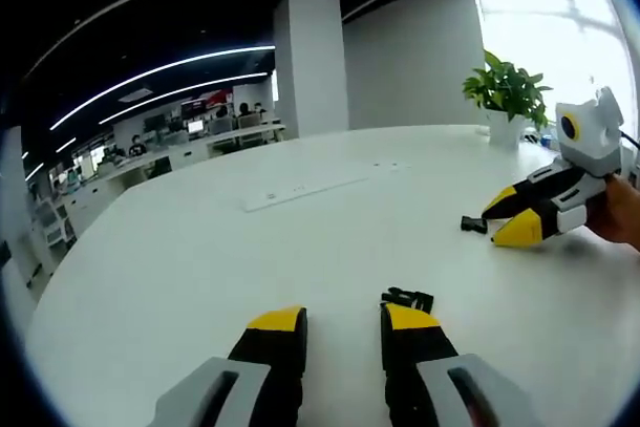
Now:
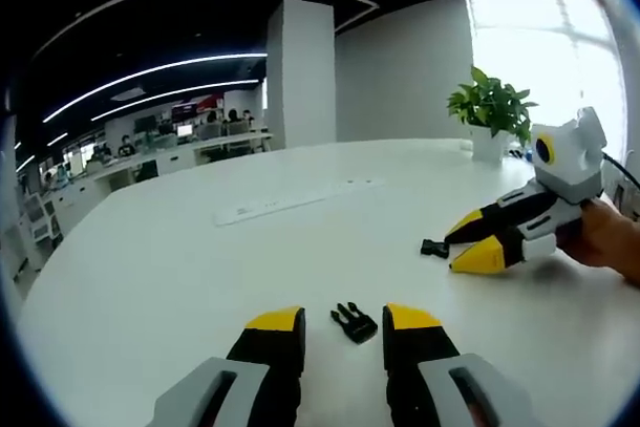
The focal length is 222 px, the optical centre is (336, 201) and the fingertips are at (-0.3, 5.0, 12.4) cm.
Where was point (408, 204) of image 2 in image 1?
[437, 185]
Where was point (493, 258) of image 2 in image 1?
[532, 230]
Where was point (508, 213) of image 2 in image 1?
[539, 188]
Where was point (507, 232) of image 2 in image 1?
[541, 205]
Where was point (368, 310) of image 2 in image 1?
[415, 288]
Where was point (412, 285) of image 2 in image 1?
[456, 262]
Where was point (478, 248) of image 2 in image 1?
[517, 220]
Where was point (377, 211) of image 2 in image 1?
[407, 193]
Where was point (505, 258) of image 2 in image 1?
[542, 230]
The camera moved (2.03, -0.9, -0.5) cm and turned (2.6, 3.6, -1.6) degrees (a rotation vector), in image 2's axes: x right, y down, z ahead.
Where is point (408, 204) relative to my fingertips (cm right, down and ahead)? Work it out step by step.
Same point in image 1: (437, 185)
Lens distortion: too large to triangulate
Estimated depth ≈ 30.9 cm
Right of the camera ≈ 10.5 cm
Down from the camera ≈ 0.3 cm
From the fingertips = (right, down, depth) - fingertips = (10.5, 0.3, 30.9) - (-0.3, 5.0, 12.4) = (10.8, -4.7, 18.5) cm
Between the fingers? no
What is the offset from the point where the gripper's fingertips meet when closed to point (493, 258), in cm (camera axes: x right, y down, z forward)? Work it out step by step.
Same point in image 1: (532, 230)
Lens distortion: too large to triangulate
Estimated depth ≈ 14.0 cm
Right of the camera ≈ 12.6 cm
Down from the camera ≈ 4.5 cm
From the fingertips = (right, down, depth) - fingertips = (12.6, 4.5, 14.0) - (-0.3, 5.0, 12.4) = (12.9, -0.5, 1.6) cm
Between the fingers? no
